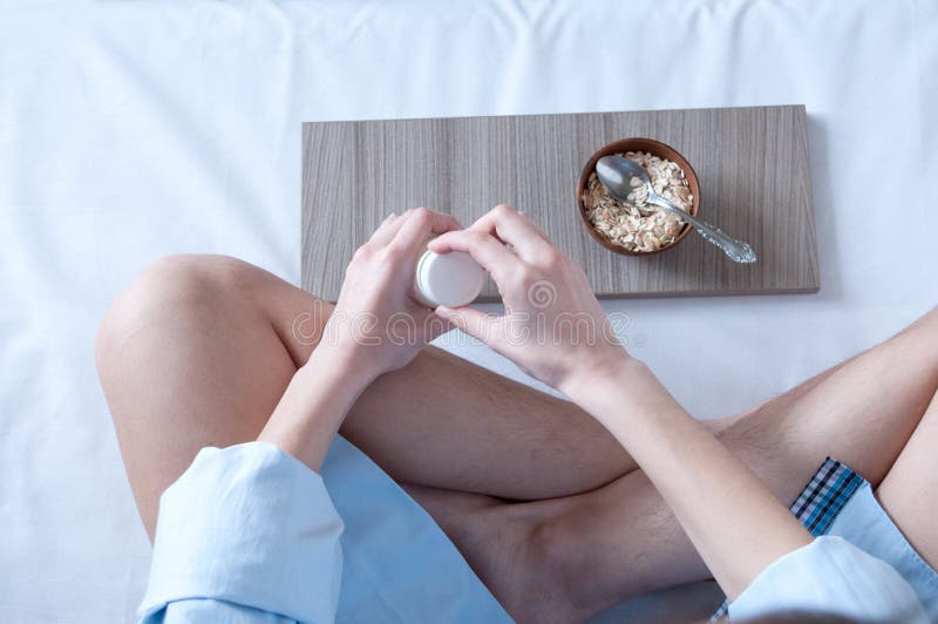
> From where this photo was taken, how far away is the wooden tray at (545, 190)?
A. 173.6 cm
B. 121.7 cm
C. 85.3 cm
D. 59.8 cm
B.
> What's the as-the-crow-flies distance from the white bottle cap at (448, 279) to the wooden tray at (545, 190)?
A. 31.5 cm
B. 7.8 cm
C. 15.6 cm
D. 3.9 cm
A.
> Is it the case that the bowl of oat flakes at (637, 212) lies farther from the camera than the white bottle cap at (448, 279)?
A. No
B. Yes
B.
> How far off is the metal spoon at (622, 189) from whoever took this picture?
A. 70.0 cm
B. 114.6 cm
B.
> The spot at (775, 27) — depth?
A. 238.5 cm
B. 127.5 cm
B.
